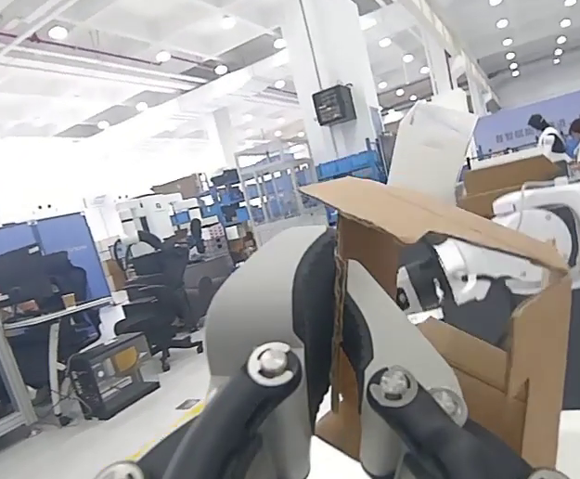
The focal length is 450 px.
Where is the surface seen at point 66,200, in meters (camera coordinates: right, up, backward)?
(-3.701, 0.631, -7.698)

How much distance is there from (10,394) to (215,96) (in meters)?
6.488

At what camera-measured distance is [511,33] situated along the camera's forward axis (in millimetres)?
7840

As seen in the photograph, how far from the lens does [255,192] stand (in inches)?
281.69

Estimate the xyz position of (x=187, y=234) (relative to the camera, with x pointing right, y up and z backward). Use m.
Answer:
(-1.139, 0.053, -5.125)

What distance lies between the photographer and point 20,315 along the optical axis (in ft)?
10.138

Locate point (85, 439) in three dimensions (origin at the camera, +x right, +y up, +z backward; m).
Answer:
(-1.204, -1.174, -2.613)

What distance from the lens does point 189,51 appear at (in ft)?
27.380

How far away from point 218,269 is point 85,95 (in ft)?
15.992

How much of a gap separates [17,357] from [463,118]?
10.363ft

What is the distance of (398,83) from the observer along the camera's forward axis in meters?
7.823

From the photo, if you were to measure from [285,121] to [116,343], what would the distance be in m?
6.131

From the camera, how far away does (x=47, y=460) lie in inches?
96.02

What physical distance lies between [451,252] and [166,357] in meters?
3.620

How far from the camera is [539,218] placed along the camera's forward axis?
44.6cm

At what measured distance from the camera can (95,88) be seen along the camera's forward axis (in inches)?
318.95

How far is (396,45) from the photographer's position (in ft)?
25.133
